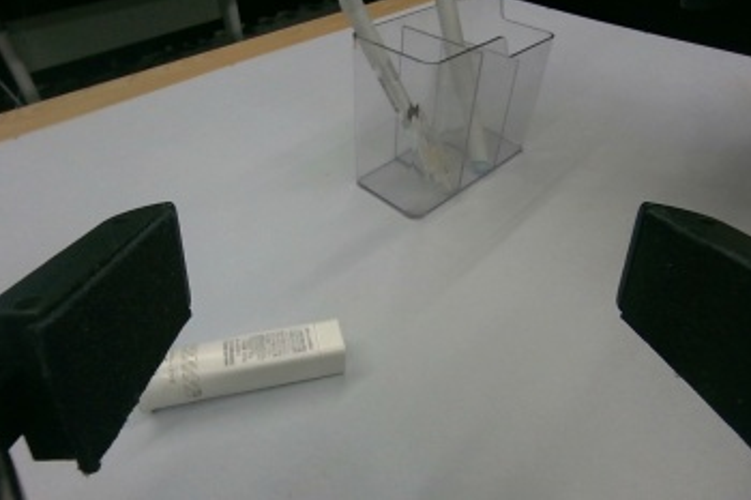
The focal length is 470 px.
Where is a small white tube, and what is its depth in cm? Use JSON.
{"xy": [245, 363], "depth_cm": 19.8}
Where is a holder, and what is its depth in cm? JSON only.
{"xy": [455, 99], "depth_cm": 25.5}
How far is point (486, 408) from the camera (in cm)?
20.5
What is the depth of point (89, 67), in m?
1.621
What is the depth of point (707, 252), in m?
0.073
